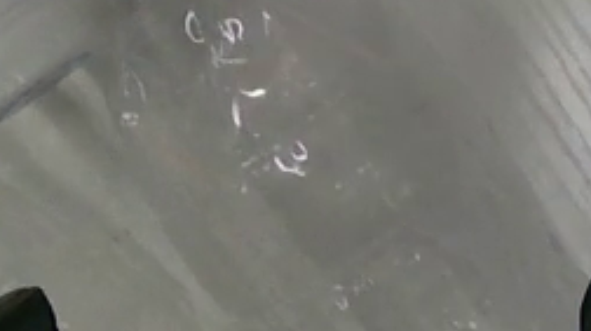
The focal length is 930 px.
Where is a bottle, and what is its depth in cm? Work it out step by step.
Pixel: (284, 149)
Opposite edges: (248, 328), (477, 181)
Span in pixels = sqrt((477 - 248)^2 + (328 - 181)^2) = 272 px
Actual span: about 6.6 cm
Distance from the camera = focal length * actual span / span in pixels = 930 * 6.6 / 272 = 22.6 cm
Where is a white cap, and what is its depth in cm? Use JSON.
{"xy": [24, 36], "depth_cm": 16.7}
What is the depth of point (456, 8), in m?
0.203
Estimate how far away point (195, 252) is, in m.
0.223
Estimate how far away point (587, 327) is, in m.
0.144
